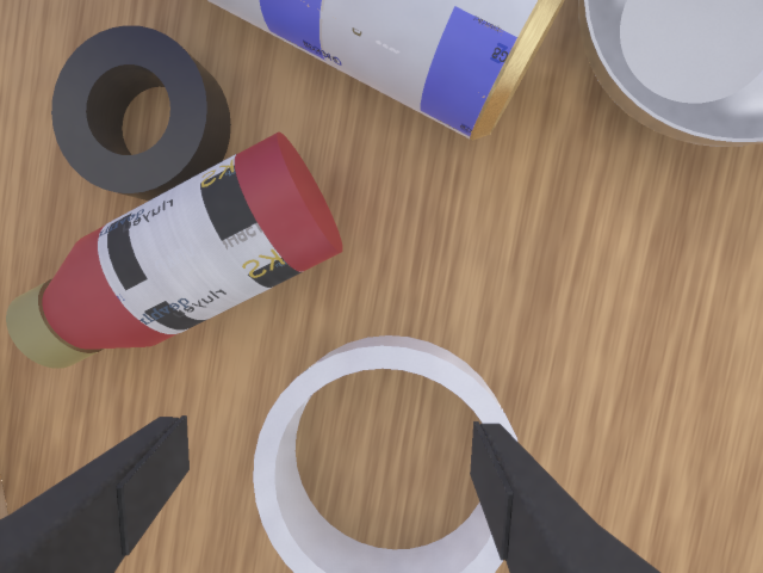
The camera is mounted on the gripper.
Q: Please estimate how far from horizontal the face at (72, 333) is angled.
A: 38°
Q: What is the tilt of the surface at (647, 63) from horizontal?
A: 0°
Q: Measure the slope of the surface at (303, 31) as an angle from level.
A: 72°
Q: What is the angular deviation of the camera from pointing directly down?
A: 6°
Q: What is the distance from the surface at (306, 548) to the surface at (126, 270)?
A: 11.0 cm
